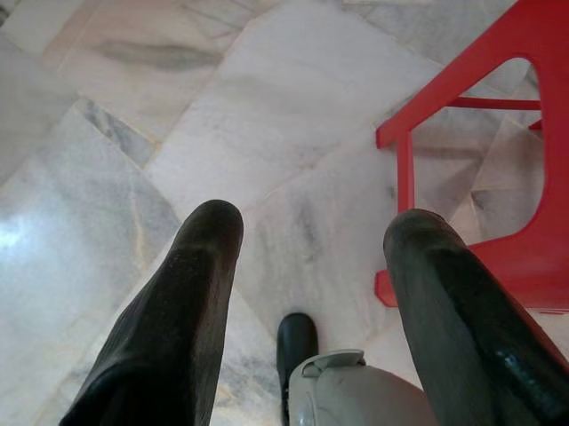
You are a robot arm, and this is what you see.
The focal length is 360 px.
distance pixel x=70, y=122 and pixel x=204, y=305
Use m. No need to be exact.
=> 0.79 m
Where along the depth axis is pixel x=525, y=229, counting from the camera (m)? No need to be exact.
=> 0.29 m
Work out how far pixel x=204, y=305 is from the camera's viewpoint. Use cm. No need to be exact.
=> 6 cm
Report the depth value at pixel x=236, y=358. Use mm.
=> 631 mm
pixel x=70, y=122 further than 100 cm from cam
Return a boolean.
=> false
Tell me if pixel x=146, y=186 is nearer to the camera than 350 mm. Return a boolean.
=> false
